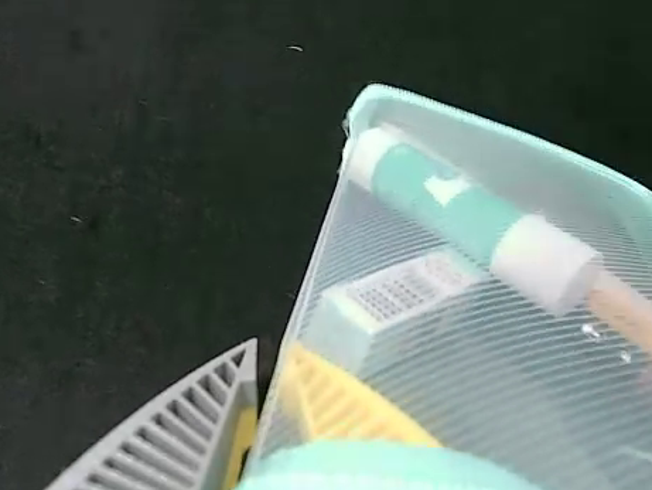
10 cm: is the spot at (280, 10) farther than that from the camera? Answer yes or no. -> yes
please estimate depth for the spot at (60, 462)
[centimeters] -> 24.6 cm
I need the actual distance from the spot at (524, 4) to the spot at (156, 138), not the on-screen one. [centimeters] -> 15.8 cm
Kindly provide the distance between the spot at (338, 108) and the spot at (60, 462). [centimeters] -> 17.7 cm
